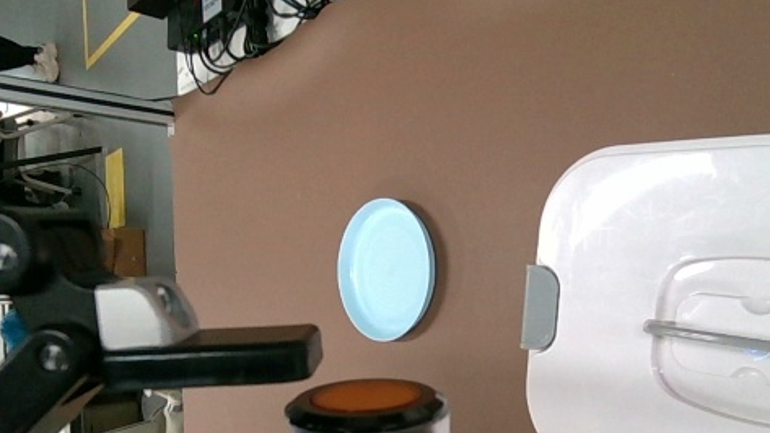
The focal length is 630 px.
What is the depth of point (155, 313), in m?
0.140
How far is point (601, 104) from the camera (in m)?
0.596
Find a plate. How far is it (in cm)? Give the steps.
Pixel: (388, 267)
Edges: (385, 199), (385, 341)
Apparent size = 341 − 199 = 142 px
True size ≈ 18.2 cm
Depth = focal length × true size / apparent size = 630 × 18.2 / 142 = 80.7 cm
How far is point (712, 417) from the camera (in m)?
0.388
